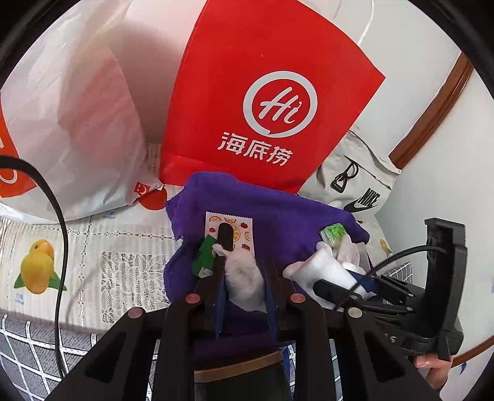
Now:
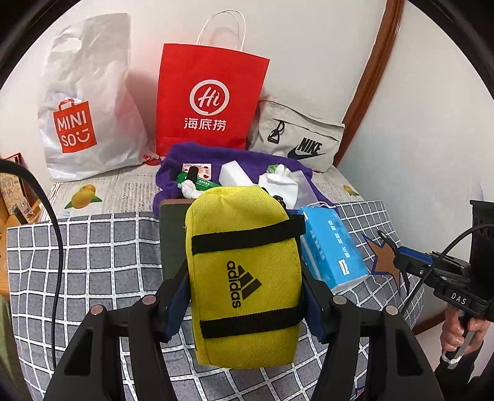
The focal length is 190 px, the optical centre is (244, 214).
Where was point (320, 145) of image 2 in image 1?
[378, 197]
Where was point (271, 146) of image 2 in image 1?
[333, 194]
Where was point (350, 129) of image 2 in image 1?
hidden
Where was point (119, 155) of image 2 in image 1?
[88, 197]
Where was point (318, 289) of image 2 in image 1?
on the gripper
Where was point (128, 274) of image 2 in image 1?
out of view
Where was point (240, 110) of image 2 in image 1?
[318, 140]
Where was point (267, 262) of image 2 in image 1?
out of view
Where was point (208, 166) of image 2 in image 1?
[248, 223]
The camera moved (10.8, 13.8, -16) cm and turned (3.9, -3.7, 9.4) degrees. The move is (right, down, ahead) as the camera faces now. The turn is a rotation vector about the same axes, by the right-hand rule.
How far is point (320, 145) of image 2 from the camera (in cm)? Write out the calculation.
Same point in image 1: (378, 197)
Lens distortion: too large to triangulate
Estimated depth ~ 51.7 cm
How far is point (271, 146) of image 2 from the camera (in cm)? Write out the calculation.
Same point in image 1: (333, 194)
Lens distortion: too large to triangulate
Estimated depth ~ 47.9 cm
